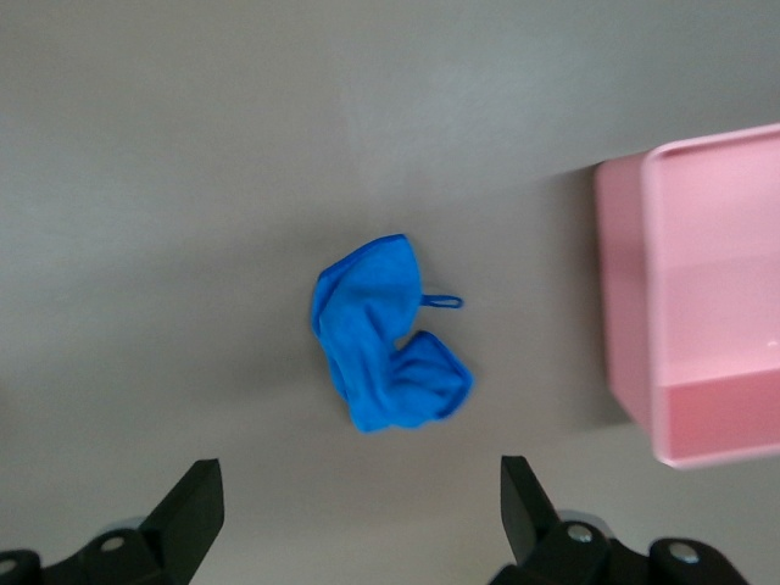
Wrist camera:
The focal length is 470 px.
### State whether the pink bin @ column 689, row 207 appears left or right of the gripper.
Right, judging by the image.

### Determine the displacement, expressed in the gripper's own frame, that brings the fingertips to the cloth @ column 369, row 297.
Measured from the fingertips in the tool frame, the cloth @ column 369, row 297 lies 0.5 centimeters left, 3.4 centimeters up and 20.5 centimeters forward.

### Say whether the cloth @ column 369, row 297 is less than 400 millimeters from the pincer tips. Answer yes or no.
Yes.

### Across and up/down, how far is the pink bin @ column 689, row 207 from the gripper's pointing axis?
The gripper should go 26.8 centimeters right and 10.6 centimeters up.

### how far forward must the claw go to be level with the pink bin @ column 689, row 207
Around 25.0 centimeters to go.

